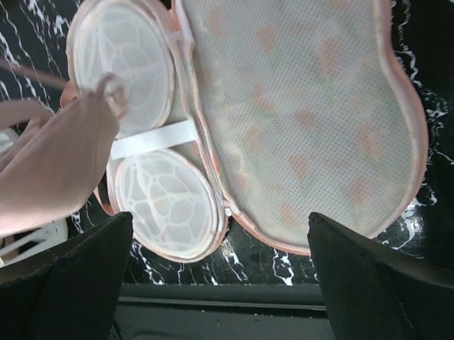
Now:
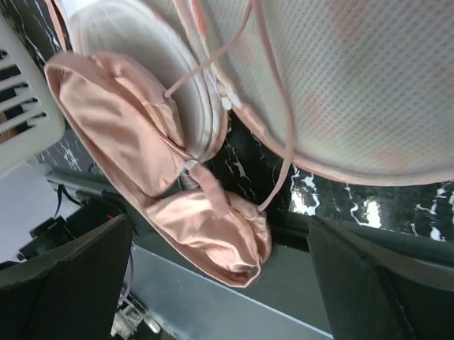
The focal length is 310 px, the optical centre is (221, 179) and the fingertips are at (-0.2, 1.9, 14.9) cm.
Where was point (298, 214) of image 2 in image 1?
[279, 286]
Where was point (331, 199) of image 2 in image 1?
[301, 269]
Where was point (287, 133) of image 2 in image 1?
[270, 228]
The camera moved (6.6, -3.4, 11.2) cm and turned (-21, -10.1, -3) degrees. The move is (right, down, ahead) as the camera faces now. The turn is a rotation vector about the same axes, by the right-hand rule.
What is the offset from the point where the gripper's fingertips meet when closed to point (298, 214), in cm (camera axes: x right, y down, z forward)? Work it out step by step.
Same point in image 1: (279, 286)
Lens distortion: small
With the camera's turn undone = (279, 286) rotated by (21, 10.1, 3) degrees = (331, 175)
Shift in y = 175 - 214 = -39 px
Pixels from centre = 175 - 179 = -4 px
Depth = (focal length × move down - pixels from centre × move ahead) / shift = (310 × (-3.4) - (-4) × 11.2) / (-39) = (-1054 - (-44.8)) / (-39) = -1009.2 / (-39) = 25.9 cm
Right of the camera = (x - centre x) × depth / focal length = (298 - 221) × 25.9 / 310 = 6.4 cm
Down from the camera = (y - centre y) × depth / focal length = (214 - 179) × 25.9 / 310 = 2.9 cm
Offset = (right, down, depth) - fingertips = (6.4, 2.9, 25.9) - (-0.2, 1.9, 14.9) = (6.6, 1.0, 11.0) cm
Between the fingers? no
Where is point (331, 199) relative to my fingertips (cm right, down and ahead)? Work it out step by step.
Same point in image 1: (301, 269)
Lens distortion: small
With the camera's turn undone = (301, 269) rotated by (21, 10.1, 3) degrees = (357, 160)
Shift in y = 160 - 199 = -39 px
Pixels from centre = 160 - 179 = -19 px
Depth = (focal length × move down - pixels from centre × move ahead) / shift = (310 × (-3.4) - (-19) × 11.2) / (-39) = (-1054 - (-212.8)) / (-39) = -841.2 / (-39) = 21.6 cm
Right of the camera = (x - centre x) × depth / focal length = (331 - 221) × 21.6 / 310 = 7.7 cm
Down from the camera = (y - centre y) × depth / focal length = (199 - 179) × 21.6 / 310 = 1.4 cm
Offset = (right, down, depth) - fingertips = (7.7, 1.4, 21.6) - (-0.2, 1.9, 14.9) = (7.9, -0.5, 6.7) cm
Between the fingers? no
